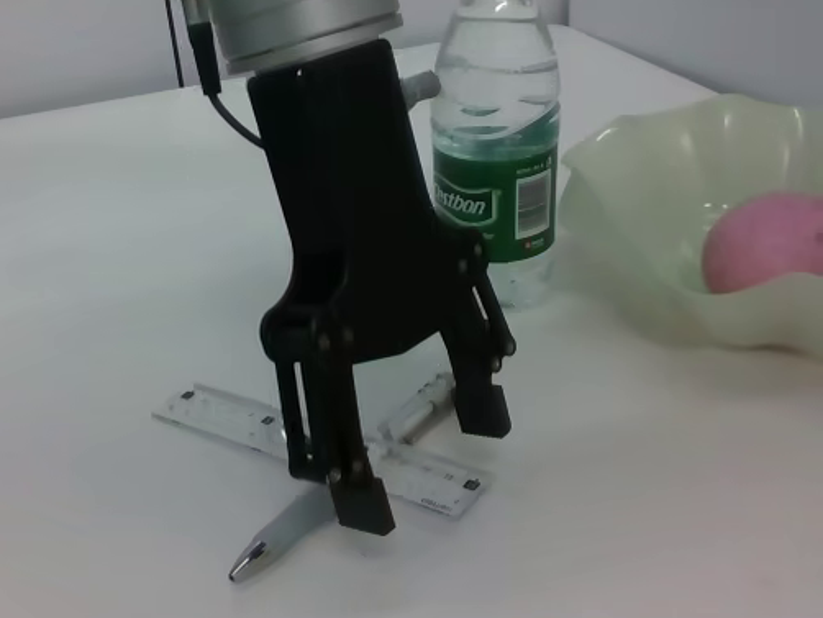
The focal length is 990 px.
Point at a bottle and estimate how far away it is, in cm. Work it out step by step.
Pixel: (497, 110)
Endpoints: (433, 116), (558, 116)
Apparent span = 558 - 433 = 125 px
Physical span ≈ 5.6 cm
Distance = focal length × physical span / apparent span = 990 × 5.6 / 125 = 44.4 cm
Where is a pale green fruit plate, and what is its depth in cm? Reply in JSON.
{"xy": [653, 181], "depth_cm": 53.1}
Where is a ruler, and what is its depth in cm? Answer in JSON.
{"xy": [446, 487], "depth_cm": 38.2}
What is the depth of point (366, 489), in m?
0.32
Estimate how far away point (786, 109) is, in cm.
54.5
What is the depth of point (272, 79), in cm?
29.4
